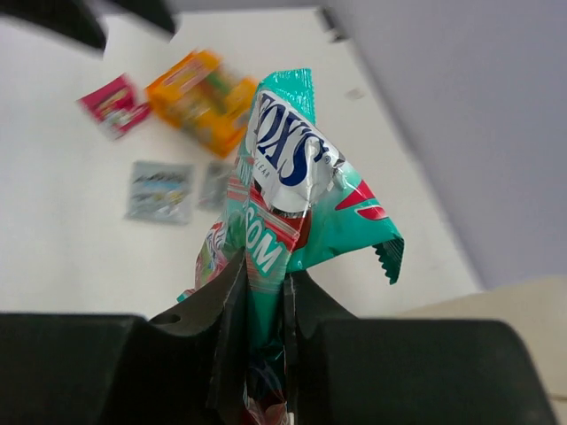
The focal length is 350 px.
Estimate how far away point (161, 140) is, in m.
0.584
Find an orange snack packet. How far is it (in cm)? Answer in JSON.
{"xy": [198, 96], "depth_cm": 56.0}
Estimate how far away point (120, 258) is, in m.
0.492
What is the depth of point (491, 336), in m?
0.033
